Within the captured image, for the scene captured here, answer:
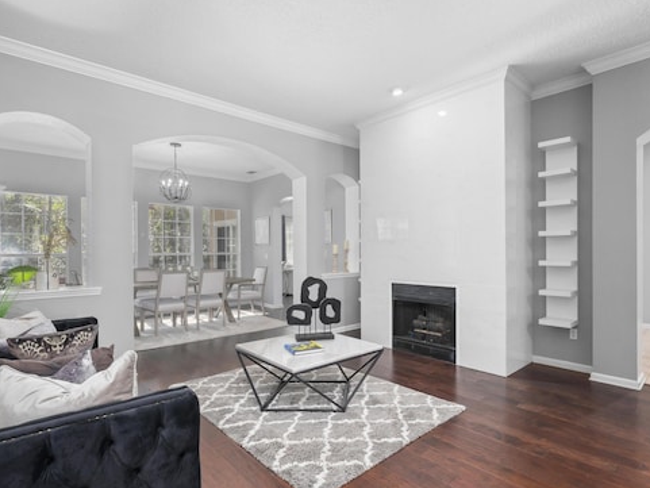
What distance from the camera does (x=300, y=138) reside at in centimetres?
552

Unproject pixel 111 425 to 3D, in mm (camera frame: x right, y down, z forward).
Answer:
(-630, 543, 1229)

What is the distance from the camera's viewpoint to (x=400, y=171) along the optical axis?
4619 millimetres

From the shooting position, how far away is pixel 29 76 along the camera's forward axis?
12.1 ft

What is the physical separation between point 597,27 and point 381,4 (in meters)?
1.72

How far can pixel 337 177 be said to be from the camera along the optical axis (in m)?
6.18

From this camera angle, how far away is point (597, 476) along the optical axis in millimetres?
1947

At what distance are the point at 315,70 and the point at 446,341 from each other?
307 cm

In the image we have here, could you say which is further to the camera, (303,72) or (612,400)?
(303,72)

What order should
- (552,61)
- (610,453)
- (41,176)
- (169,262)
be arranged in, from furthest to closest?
(169,262)
(41,176)
(552,61)
(610,453)

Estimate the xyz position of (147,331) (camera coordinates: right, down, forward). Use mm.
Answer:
(-2591, 1315, 6110)

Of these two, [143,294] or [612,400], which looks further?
[143,294]

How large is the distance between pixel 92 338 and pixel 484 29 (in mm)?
3452

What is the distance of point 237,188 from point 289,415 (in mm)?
7084

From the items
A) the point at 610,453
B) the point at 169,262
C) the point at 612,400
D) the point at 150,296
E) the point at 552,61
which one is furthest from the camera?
the point at 169,262

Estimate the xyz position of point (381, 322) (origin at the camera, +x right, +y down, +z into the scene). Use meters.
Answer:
(0.72, 0.98, 4.84)

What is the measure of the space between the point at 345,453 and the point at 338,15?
2.99 m

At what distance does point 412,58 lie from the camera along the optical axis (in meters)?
3.56

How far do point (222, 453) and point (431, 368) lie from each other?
7.54 ft

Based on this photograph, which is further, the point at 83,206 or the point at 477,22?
the point at 83,206

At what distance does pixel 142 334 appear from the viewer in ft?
19.3

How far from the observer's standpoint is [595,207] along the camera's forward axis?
11.2 ft

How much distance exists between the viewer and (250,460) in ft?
7.63
